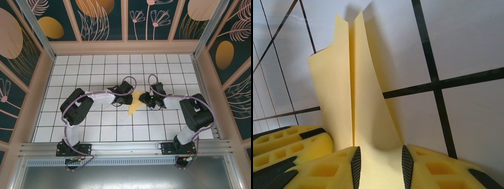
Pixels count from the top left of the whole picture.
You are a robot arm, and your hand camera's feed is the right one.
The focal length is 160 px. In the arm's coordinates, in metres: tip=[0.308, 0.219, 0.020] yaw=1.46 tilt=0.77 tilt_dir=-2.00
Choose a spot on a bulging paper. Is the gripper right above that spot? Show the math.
Bulging paper: pixel (367, 102)
Where the gripper would land: (390, 147)
Offset right in the image ≈ -0.018 m
Offset up in the image ≈ 0.027 m
Image right, in the arm's axes = (cos(yaw), sin(yaw)) = (cos(1.46), sin(1.46)) = (0.111, 0.994)
Image up, in the arm's axes = (-sin(yaw), cos(yaw)) = (-0.994, 0.111)
Move = offset right × image right + offset up × image up = -0.018 × (0.111, 0.994) + 0.027 × (-0.994, 0.111) = (-0.029, -0.015) m
New position = tip + move = (0.308, 0.219) + (-0.029, -0.015) = (0.279, 0.204) m
Length of the move = √((-0.029)² + (-0.015)²) = 0.033 m
Lined up (within 0.02 m)? 0.033 ≥ 0.02, so no
